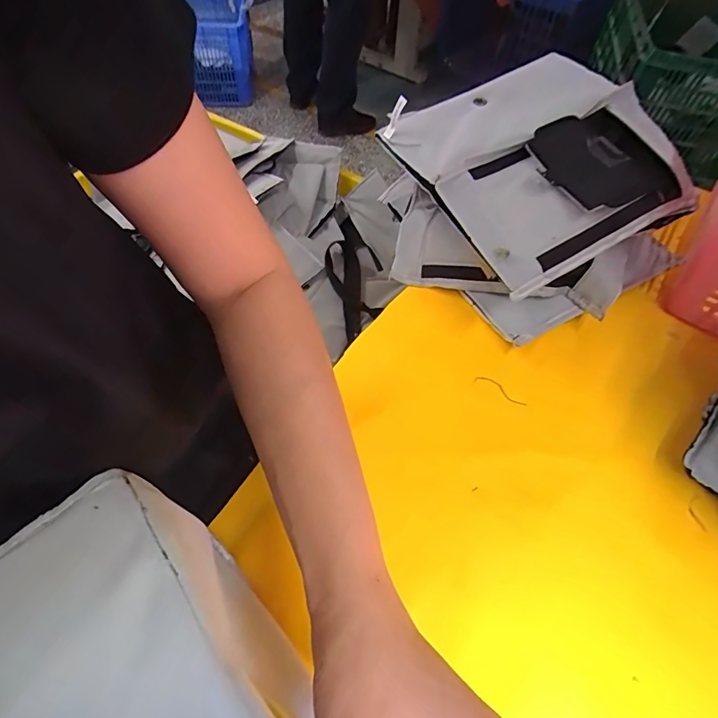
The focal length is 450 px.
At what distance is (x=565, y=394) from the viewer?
0.39 metres

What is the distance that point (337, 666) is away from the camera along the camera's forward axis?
167 millimetres

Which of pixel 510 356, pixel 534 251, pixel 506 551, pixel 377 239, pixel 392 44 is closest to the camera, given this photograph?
pixel 506 551

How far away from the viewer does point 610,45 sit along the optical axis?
1096 millimetres

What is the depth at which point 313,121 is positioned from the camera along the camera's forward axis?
1.81 meters

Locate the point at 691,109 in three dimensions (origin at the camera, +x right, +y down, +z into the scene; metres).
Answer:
(0.817, -0.613, 1.093)

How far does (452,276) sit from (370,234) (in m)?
0.59

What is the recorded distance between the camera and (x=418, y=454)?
0.37 metres

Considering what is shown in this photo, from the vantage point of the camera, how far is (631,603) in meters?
0.31

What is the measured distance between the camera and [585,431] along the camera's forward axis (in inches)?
14.96

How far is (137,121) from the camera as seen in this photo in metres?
0.21

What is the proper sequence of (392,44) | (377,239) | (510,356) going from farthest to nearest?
(392,44)
(377,239)
(510,356)

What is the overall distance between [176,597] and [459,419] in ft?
0.82

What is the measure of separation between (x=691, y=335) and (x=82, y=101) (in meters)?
0.51

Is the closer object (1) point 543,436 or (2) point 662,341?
(1) point 543,436

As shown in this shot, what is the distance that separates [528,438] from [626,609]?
0.436 ft

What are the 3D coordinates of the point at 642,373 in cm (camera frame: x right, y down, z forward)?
(26.3, 1.3, 41.4)

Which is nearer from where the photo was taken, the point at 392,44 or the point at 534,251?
the point at 534,251

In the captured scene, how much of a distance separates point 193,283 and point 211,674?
0.700 ft

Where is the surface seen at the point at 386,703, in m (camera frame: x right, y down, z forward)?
(0.010, 0.121, 0.157)

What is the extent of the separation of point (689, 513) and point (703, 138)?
1.21 m

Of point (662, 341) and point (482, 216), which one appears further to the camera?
point (662, 341)

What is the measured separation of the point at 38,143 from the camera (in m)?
0.18
